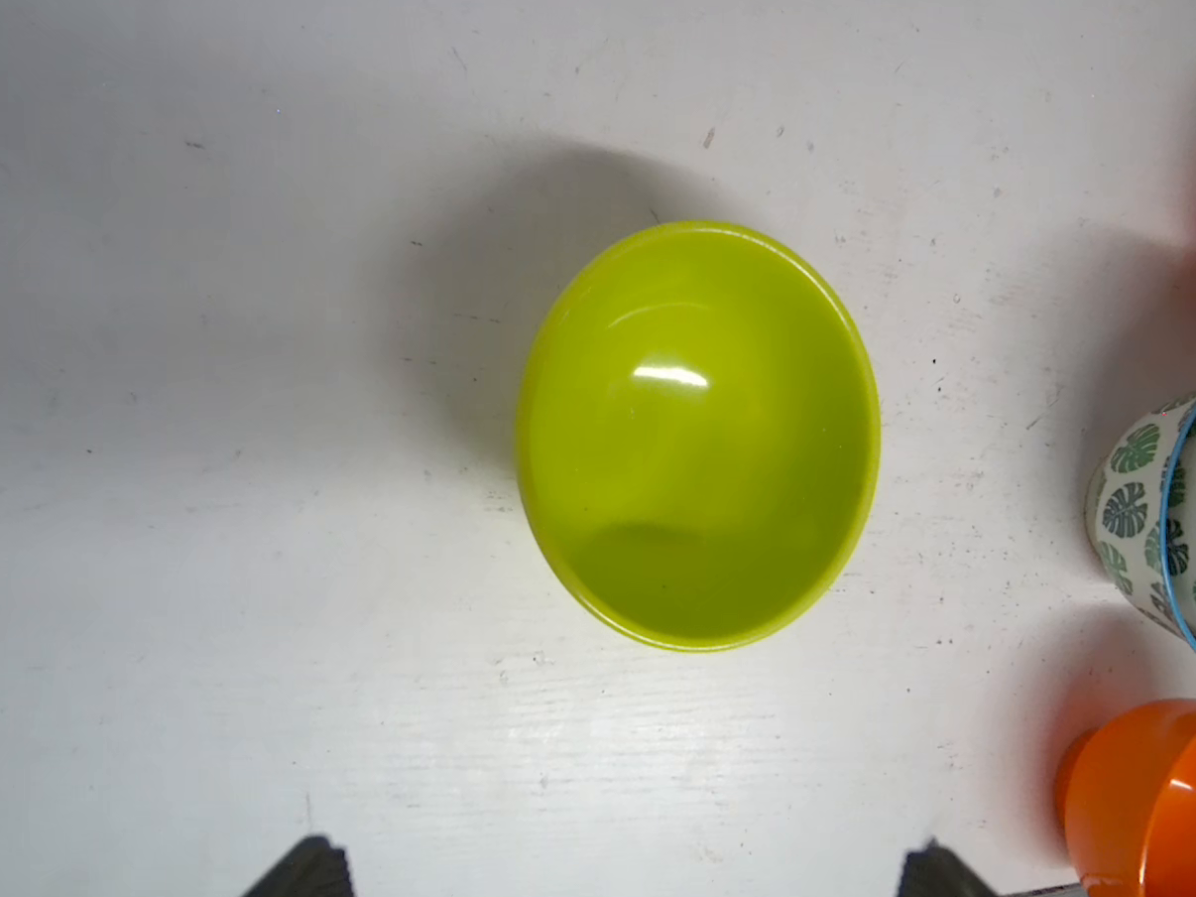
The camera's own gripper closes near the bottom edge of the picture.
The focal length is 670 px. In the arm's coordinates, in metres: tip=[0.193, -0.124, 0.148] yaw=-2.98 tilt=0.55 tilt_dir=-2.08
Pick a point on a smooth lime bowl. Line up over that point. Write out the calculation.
Smooth lime bowl: pixel (698, 405)
Spot straight below the gripper: (488, 637)
Offset right in the image: about 0.070 m
Offset up in the image: about 0.074 m
Image right, in the arm's axes = (cos(yaw), sin(yaw)) = (cos(-2.98), sin(-2.98)) = (-0.987, -0.161)
Image up, in the arm's axes = (-sin(yaw), cos(yaw)) = (0.161, -0.987)
Move = offset right * image right + offset up * image up = 0.070 * (-0.987, -0.161) + 0.074 * (0.161, -0.987) = (-0.057, -0.084) m
Goal = tip + move = (0.193, -0.124) + (-0.057, -0.084) = (0.136, -0.208) m
Distance to move = sqrt((-0.057)^2 + (-0.084)^2) = 0.102 m
Lined up before moving (within 0.02 m)? 0.102 >= 0.02, so no
